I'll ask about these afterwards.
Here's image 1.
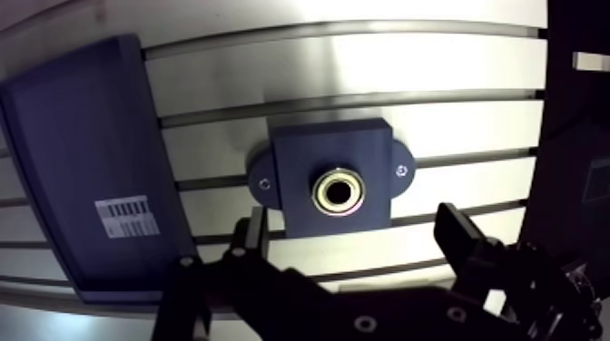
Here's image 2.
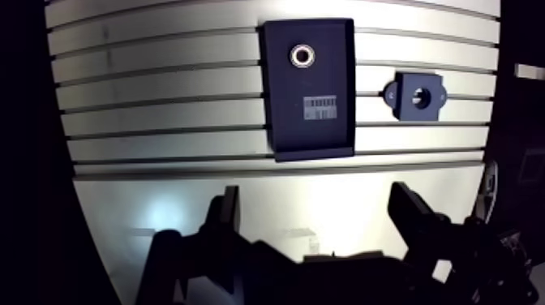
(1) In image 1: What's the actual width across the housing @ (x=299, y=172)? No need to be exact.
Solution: 3 inches
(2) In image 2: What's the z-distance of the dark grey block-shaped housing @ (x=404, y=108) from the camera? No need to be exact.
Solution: 17 inches
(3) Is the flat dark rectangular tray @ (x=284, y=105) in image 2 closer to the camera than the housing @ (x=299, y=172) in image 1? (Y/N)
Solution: N
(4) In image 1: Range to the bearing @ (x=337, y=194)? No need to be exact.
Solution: 9 inches
